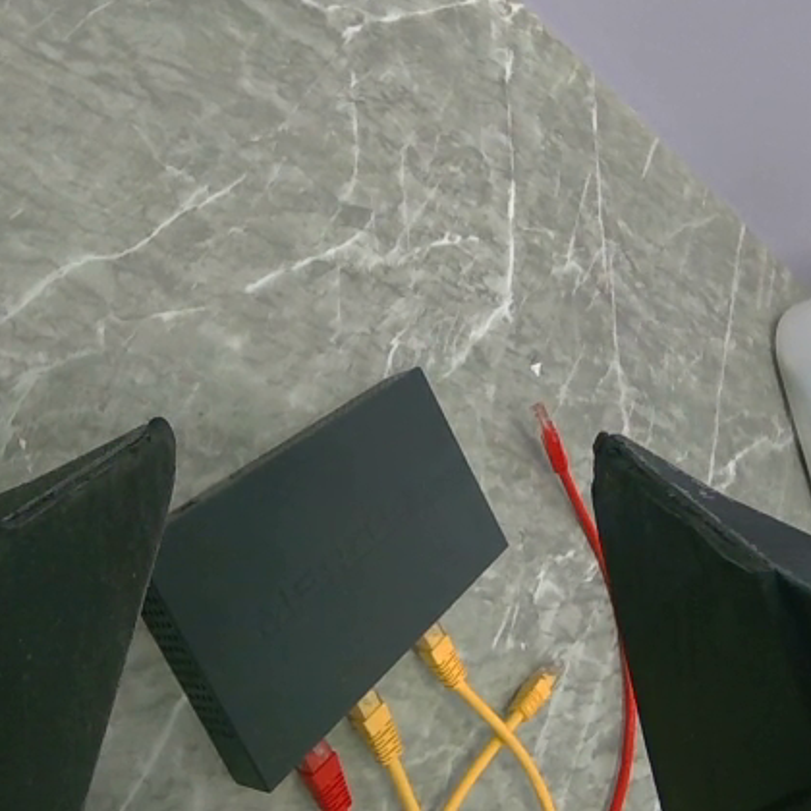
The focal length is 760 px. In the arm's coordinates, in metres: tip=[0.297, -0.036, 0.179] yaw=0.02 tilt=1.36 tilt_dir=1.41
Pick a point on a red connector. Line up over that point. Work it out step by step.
Red connector: pixel (321, 771)
Going straight down, the gripper lands at: (82, 545)
Offset right in the image ≈ 0.098 m
Offset up in the image ≈ -0.074 m
Image right, in the arm's axes = (cos(yaw), sin(yaw)) = (cos(0.02), sin(0.02)) = (1.000, 0.020)
Image up, in the arm's axes = (-sin(yaw), cos(yaw)) = (-0.020, 1.000)
Move = offset right × image right + offset up × image up = 0.098 × (1.000, 0.020) + (-0.074) × (-0.020, 1.000) = (0.099, -0.072) m
Goal = tip + move = (0.297, -0.036) + (0.099, -0.072) = (0.396, -0.108) m
Length of the move = √(0.099² + (-0.072)²) = 0.122 m
Lined up before moving (within 0.02 m)? 0.122 ≥ 0.02, so no
